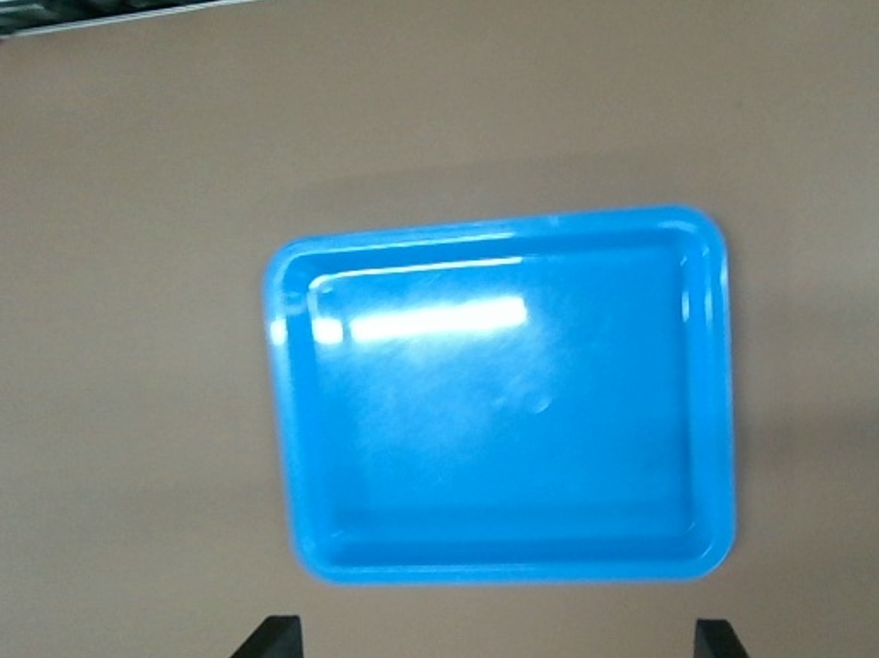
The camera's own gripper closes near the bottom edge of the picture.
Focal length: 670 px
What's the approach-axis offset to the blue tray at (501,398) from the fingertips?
346 millimetres
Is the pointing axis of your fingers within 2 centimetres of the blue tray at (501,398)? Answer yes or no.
no
